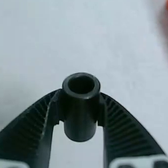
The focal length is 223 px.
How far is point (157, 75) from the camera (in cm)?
23.6
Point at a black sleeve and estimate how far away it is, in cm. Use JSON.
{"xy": [80, 119], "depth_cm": 12.5}
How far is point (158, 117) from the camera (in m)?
0.221
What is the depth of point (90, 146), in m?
0.215
